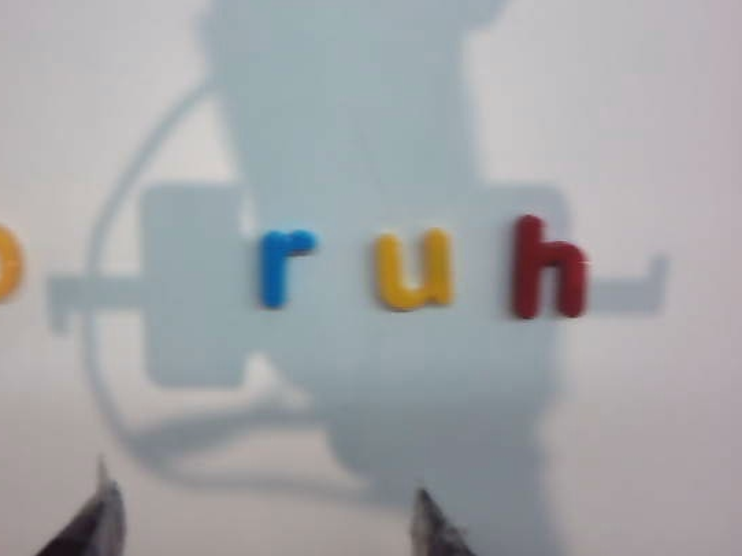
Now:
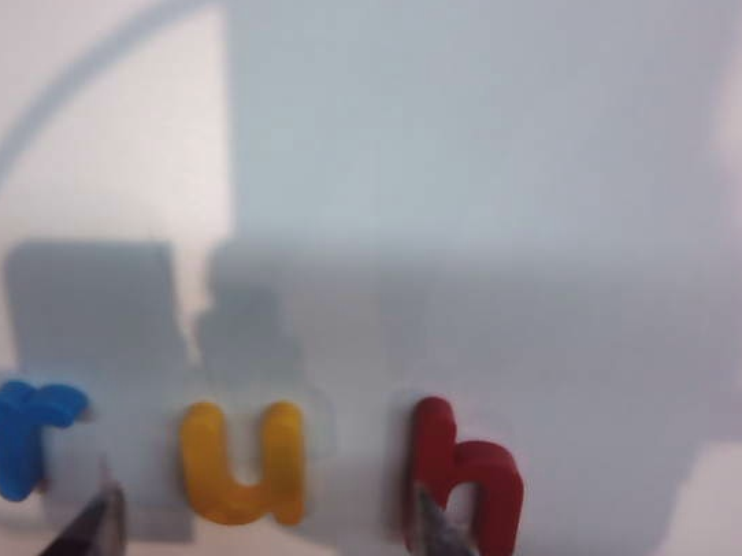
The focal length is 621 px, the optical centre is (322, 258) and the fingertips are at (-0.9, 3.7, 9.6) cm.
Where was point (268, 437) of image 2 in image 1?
[428, 247]
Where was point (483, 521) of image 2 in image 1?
[563, 290]
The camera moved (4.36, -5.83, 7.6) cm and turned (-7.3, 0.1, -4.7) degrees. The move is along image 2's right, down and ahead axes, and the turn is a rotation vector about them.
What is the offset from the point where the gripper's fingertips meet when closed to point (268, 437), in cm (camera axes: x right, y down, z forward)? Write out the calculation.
Same point in image 1: (428, 247)
Lens distortion: small
Without the rotation = (428, 247) rotated by (7.3, -0.1, 4.7) degrees = (432, 176)
Shift in y = 176 - 437 = -261 px
Pixels from centre = 176 - 258 = -82 px
Depth = (focal length · move down - pixels from centre · move ahead) / shift = (621 · (-5.83) - (-82) · 7.6) / (-261) = (-3620.43 - (-623.2)) / (-261) = -2997.23 / (-261) = 11.5 cm
Right of the camera = (x - centre x) · depth / focal length = (268 - 322) · 11.5 / 621 = -1.0 cm
Down from the camera = (y - centre y) · depth / focal length = (437 - 258) · 11.5 / 621 = 3.3 cm
From the fingertips = (right, down, depth) - fingertips = (-1.0, 3.3, 11.5) - (-0.9, 3.7, 9.6) = (-0.1, -0.4, 1.9) cm
Between the fingers? no
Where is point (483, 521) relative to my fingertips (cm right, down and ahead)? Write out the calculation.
Same point in image 1: (563, 290)
Lens distortion: small
Without the rotation = (563, 290) rotated by (7.3, -0.1, 4.7) degrees = (561, 230)
Shift in y = 230 - 521 = -291 px
Pixels from centre = 230 - 258 = -28 px
Depth = (focal length · move down - pixels from centre · move ahead) / shift = (621 · (-5.83) - (-28) · 7.6) / (-291) = (-3620.43 - (-212.8)) / (-291) = -3407.63 / (-291) = 11.7 cm
Right of the camera = (x - centre x) · depth / focal length = (483 - 322) · 11.7 / 621 = 3.0 cm
Down from the camera = (y - centre y) · depth / focal length = (521 - 258) · 11.7 / 621 = 5.0 cm
From the fingertips = (right, down, depth) - fingertips = (3.0, 5.0, 11.7) - (-0.9, 3.7, 9.6) = (3.9, 1.3, 2.1) cm
Between the fingers? no
